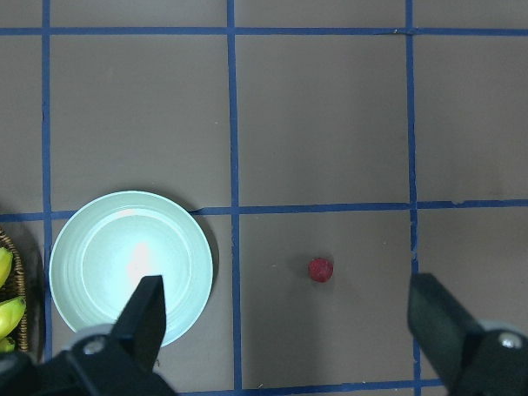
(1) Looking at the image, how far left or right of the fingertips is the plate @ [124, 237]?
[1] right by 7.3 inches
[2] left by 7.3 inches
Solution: 2
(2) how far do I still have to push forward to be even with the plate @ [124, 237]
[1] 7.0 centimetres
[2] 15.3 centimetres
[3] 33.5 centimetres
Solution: 3
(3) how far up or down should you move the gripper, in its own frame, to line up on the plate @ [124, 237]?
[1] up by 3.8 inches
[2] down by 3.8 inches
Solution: 2
